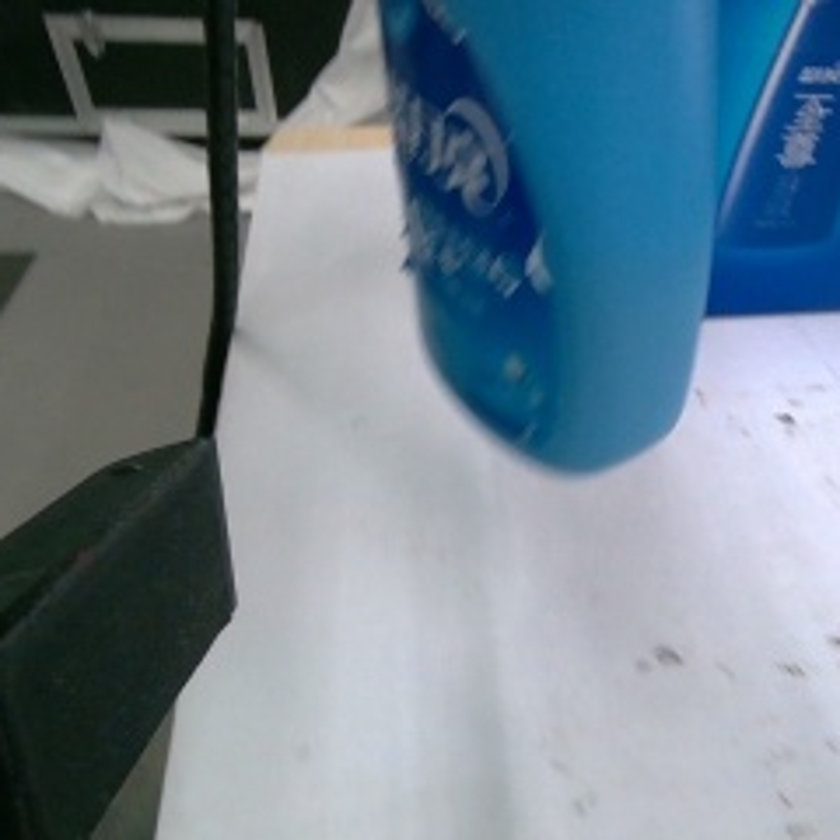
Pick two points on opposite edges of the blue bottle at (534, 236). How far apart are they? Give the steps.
True size: about 5.1 cm
Edge pixels: (407, 236), (712, 236)
Size in the image = 712 - 407 = 305 px
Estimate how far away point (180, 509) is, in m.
0.081
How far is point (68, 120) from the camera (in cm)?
169.1
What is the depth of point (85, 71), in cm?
161.3
